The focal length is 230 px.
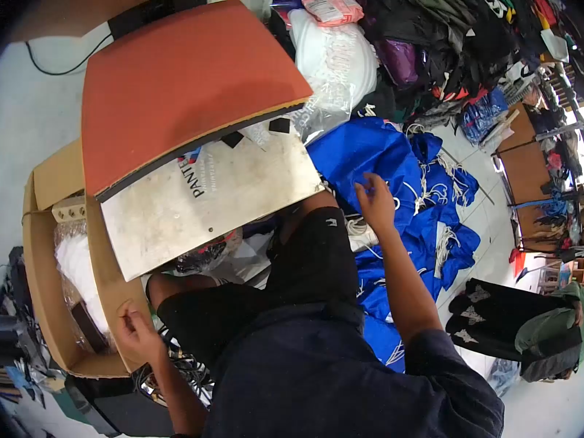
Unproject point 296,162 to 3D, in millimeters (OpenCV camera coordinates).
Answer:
(9, -117, 458)

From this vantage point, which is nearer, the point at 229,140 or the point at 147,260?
the point at 147,260

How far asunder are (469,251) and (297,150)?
166.6cm

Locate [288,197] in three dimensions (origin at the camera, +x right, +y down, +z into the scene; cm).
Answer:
(-0.8, -4.2, 44.7)

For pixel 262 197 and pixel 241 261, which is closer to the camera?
pixel 262 197

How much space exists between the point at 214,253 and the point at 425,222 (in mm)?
1067

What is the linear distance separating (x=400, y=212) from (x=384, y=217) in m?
0.22

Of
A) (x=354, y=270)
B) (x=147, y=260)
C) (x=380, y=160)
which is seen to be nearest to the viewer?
(x=147, y=260)

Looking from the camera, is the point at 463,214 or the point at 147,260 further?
the point at 463,214

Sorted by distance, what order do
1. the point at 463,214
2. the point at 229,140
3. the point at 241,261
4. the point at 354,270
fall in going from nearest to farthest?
the point at 229,140
the point at 354,270
the point at 241,261
the point at 463,214

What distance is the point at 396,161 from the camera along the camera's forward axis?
0.63m

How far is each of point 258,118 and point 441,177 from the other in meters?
1.32

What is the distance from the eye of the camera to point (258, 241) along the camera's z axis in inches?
39.53

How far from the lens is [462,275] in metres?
1.31

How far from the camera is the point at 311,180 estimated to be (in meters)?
0.46

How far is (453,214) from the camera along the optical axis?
1.29 meters

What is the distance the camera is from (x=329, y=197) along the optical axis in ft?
2.22

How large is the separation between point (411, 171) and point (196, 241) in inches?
26.45

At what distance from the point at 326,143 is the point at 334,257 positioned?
33.7 centimetres

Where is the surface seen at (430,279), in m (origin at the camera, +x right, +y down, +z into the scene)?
(0.861, 0.368, 1.177)

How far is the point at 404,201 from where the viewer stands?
0.63 meters

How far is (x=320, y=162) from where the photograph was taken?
24.67 inches

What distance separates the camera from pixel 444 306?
1236mm
